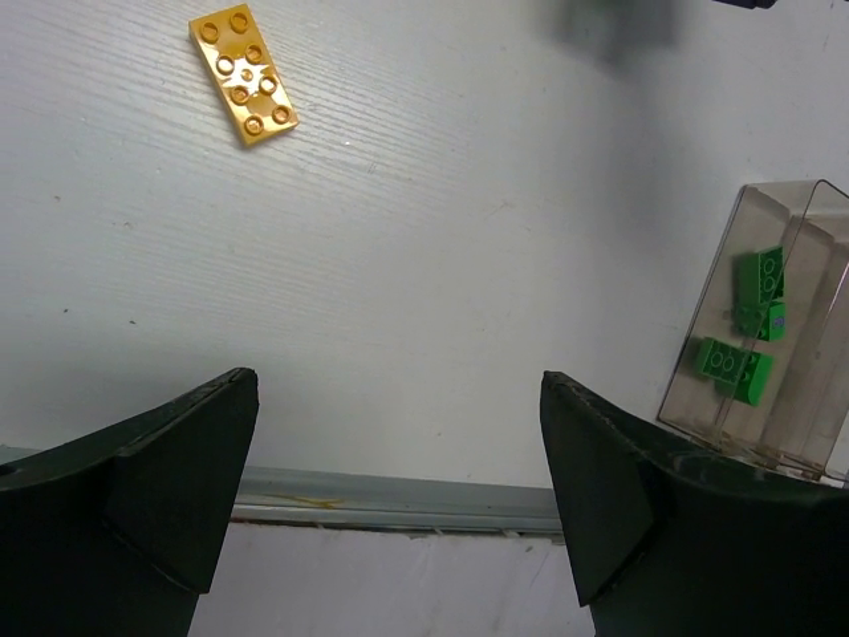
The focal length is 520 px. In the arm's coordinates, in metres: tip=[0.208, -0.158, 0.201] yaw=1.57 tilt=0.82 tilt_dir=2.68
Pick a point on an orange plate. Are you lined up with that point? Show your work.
Orange plate: pixel (243, 73)
Going straight down, the gripper lands at: (275, 303)
Error right in the image ≈ -0.015 m
Error up in the image ≈ 0.125 m
Image right, in the arm's axes = (cos(yaw), sin(yaw)) = (cos(1.57), sin(1.57)) = (0.001, 1.000)
Image up, in the arm's axes = (-sin(yaw), cos(yaw)) = (-1.000, 0.001)
Move = error right × image right + error up × image up = -0.015 × (0.001, 1.000) + 0.125 × (-1.000, 0.001) = (-0.125, -0.015) m
Goal = tip + move = (0.208, -0.158) + (-0.125, -0.015) = (0.083, -0.173) m
Distance to move = √((-0.125)² + (-0.015)²) = 0.126 m
Lined up (within 0.02 m)? 0.126 ≥ 0.02, so no
